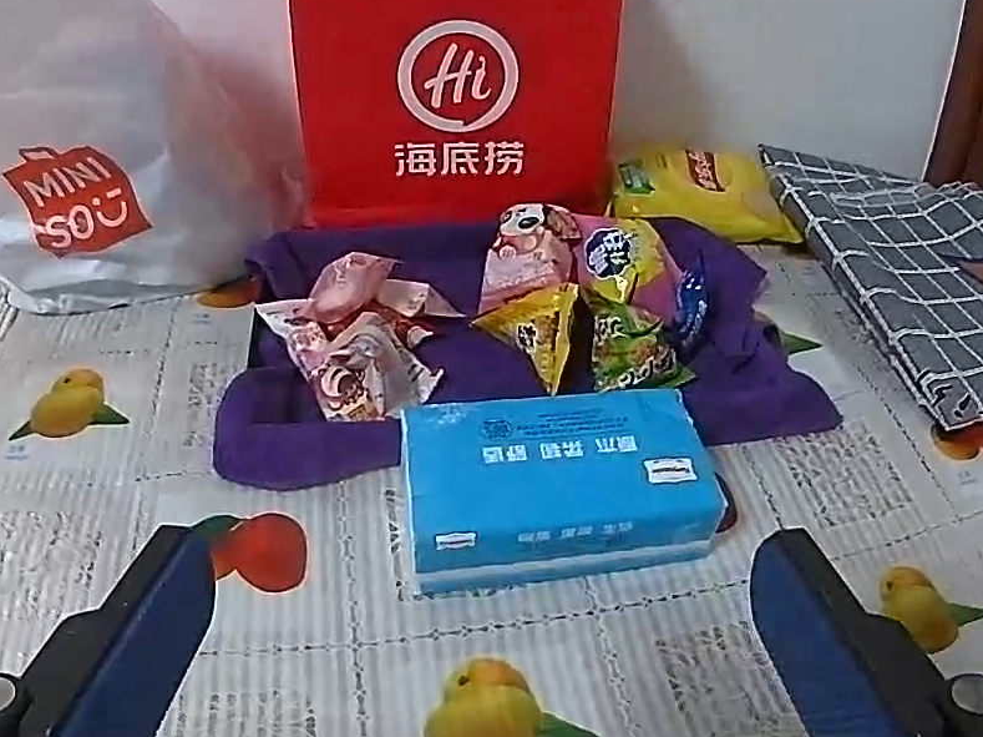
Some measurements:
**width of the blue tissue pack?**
Approximately 0.093 meters.

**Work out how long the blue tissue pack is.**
Roughly 0.153 meters.

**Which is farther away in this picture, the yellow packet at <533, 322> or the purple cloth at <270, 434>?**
My answer is the yellow packet.

